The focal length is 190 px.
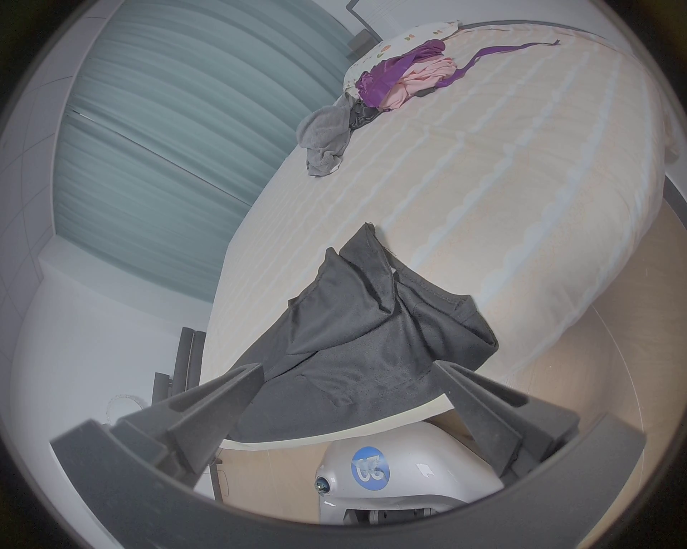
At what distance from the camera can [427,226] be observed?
0.196 meters

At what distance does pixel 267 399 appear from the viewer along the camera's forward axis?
0.271 metres

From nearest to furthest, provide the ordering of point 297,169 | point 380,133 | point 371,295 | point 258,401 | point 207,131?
point 371,295 → point 258,401 → point 380,133 → point 297,169 → point 207,131

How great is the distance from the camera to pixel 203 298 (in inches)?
86.28

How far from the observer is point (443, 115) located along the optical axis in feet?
0.761

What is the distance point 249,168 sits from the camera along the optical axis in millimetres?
1355

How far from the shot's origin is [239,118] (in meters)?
1.046

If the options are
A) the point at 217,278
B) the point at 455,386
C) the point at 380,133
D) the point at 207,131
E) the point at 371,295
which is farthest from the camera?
the point at 217,278

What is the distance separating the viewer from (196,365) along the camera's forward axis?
1652mm

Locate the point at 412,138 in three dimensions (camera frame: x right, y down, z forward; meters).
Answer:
(0.122, -0.241, 0.269)

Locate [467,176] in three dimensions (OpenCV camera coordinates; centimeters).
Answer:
(14.5, -11.5, 17.6)

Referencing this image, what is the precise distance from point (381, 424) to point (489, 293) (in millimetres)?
172

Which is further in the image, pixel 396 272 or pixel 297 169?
pixel 297 169

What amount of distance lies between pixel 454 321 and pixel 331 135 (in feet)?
1.713

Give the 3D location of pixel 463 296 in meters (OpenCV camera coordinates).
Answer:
(0.104, 0.019, 0.142)

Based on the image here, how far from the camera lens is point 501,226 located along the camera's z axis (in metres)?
0.135

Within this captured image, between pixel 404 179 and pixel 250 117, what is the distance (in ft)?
5.194

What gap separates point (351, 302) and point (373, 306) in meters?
0.034

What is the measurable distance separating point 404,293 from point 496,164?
0.183 meters

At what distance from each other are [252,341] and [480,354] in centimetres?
44.9

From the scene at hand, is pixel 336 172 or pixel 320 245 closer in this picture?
pixel 320 245

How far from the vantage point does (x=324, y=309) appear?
9.61 inches

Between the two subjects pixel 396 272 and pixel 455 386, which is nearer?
pixel 455 386
